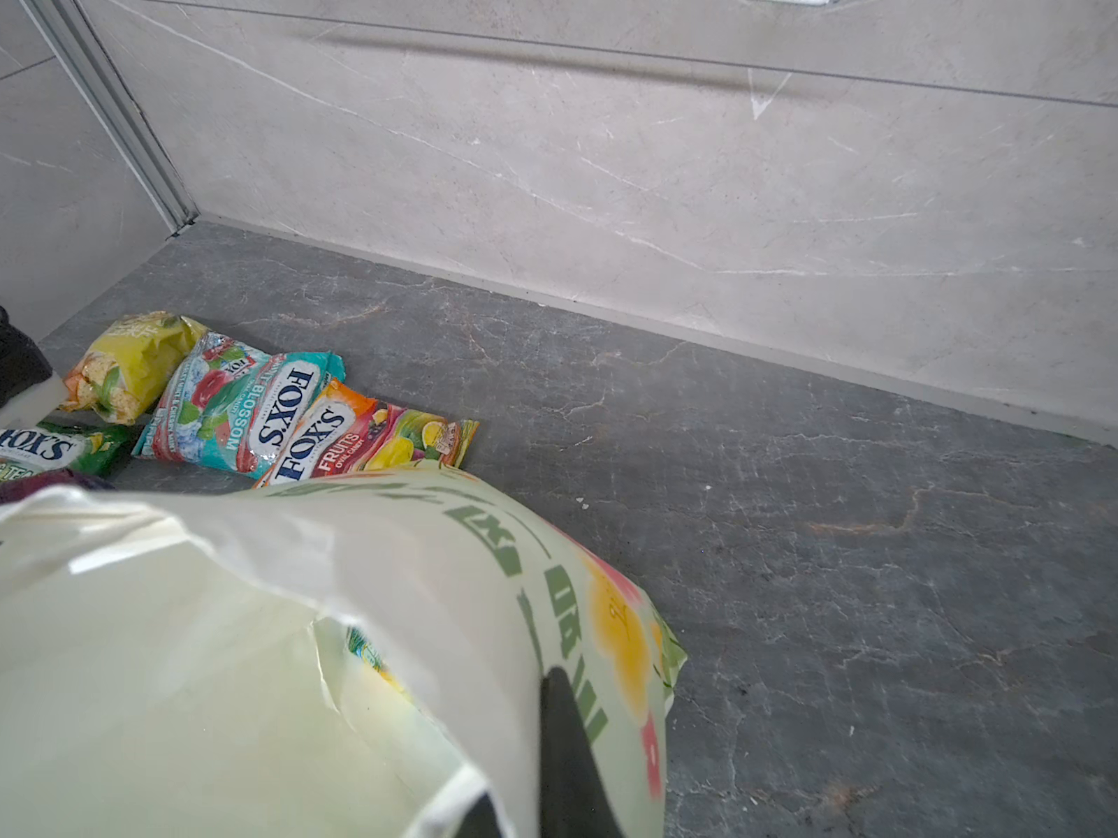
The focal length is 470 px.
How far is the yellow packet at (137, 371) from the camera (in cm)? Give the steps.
Physical size ≈ 7.6 cm
Opposite edges: (96, 340), (162, 389)
Apparent size = √((162 - 96)² + (389 - 340)²) = 82 px
Distance from the camera = focal length × physical size / apparent size = 470 × 7.6 / 82 = 43.6 cm
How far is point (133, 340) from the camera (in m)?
0.437
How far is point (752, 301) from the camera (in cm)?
46.8
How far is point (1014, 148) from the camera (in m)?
0.319
